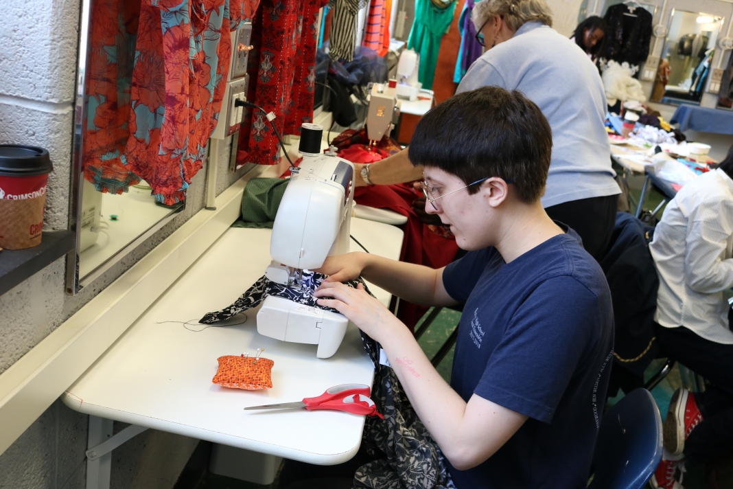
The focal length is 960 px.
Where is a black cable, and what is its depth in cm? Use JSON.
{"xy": [272, 126], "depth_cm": 197.4}
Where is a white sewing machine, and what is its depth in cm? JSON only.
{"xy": [308, 245], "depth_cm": 160.6}
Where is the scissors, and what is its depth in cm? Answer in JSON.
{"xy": [335, 401], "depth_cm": 152.3}
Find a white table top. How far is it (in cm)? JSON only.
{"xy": [187, 361], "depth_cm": 158.9}
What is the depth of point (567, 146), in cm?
220.7
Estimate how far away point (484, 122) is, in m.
1.472
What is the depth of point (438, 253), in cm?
246.4
